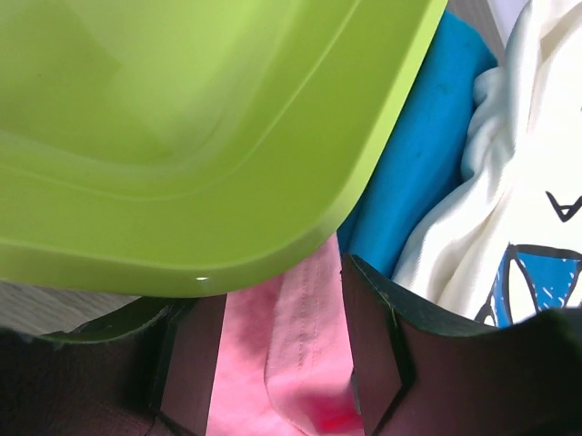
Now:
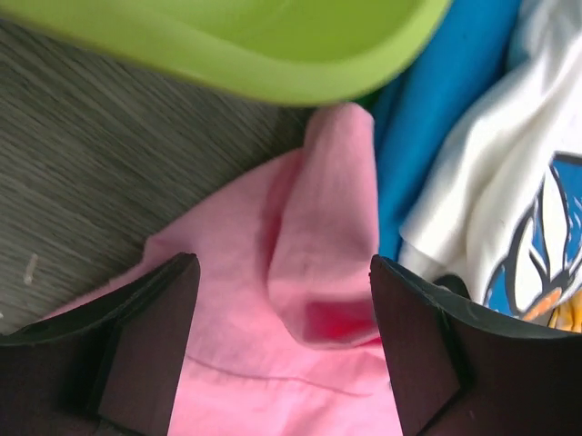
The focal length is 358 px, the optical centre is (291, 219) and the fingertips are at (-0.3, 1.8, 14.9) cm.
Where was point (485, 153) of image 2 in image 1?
[444, 255]
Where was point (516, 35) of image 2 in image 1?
[465, 153]
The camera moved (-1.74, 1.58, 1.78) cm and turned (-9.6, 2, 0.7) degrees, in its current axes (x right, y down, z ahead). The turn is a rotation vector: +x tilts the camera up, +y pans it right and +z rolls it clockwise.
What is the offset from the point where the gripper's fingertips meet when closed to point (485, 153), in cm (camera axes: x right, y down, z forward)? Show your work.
Match in image 1: (444, 255)
Lens distortion: small
With the camera's turn undone = (444, 255) rotated by (9.6, -2, -0.7) degrees = (429, 193)
Parallax in x = 429 - 485 = -56 px
Pixels from centre = 429 - 291 = 138 px
Depth = (focal length * move right - pixels from centre * move ahead) / parallax = (358 * (-1.74) - 138 * 1.78) / (-56) = (-622.92 - 245.64) / (-56) = -868.56 / (-56) = 15.5 cm
Right of the camera = (x - centre x) * depth / focal length = (485 - 291) * 15.5 / 358 = 8.4 cm
Down from the camera = (y - centre y) * depth / focal length = (153 - 219) * 15.5 / 358 = -2.9 cm
From the fingertips = (right, down, depth) - fingertips = (8.4, -2.9, 15.5) - (-0.3, 1.8, 14.9) = (8.7, -4.7, 0.6) cm
Between the fingers? no
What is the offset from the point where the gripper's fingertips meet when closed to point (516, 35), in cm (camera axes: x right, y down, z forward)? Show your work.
Match in image 1: (465, 153)
Lens distortion: small
With the camera's turn undone = (465, 153) rotated by (9.6, -2, -0.7) degrees = (456, 88)
Parallax in x = 456 - 516 = -60 px
Pixels from centre = 456 - 291 = 165 px
Depth = (focal length * move right - pixels from centre * move ahead) / parallax = (358 * (-1.74) - 165 * 1.78) / (-60) = (-622.92 - 293.7) / (-60) = -916.62 / (-60) = 15.3 cm
Right of the camera ~ 9.7 cm
Down from the camera ~ -8.0 cm
From the fingertips = (right, down, depth) - fingertips = (9.7, -8.0, 15.3) - (-0.3, 1.8, 14.9) = (10.0, -9.8, 0.4) cm
Between the fingers? no
